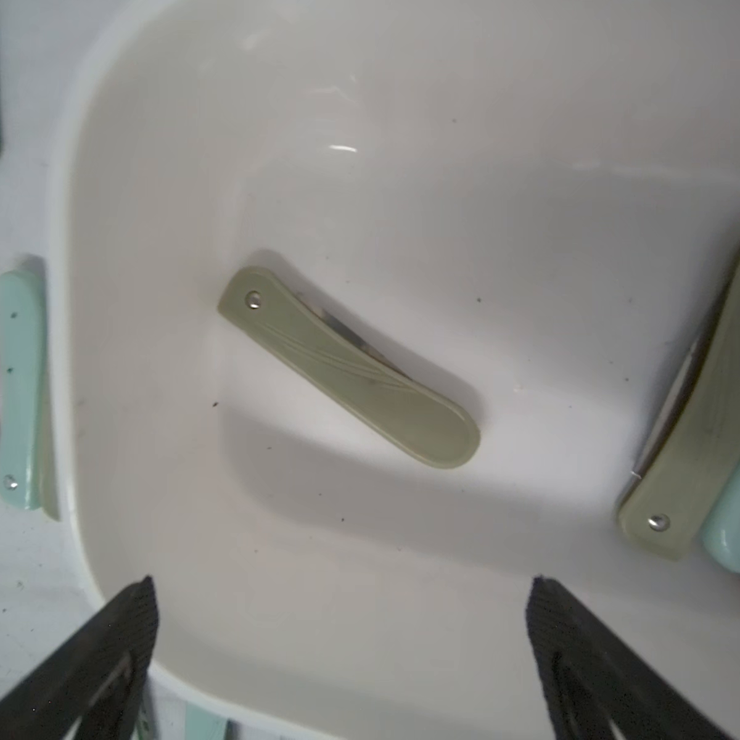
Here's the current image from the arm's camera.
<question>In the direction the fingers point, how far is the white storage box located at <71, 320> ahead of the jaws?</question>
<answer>About 3.2 cm</answer>
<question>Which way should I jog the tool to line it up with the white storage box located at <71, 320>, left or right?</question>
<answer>Left</answer>
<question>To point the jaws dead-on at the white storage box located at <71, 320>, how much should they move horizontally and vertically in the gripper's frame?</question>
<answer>6.6 cm left; 5.3 cm up</answer>
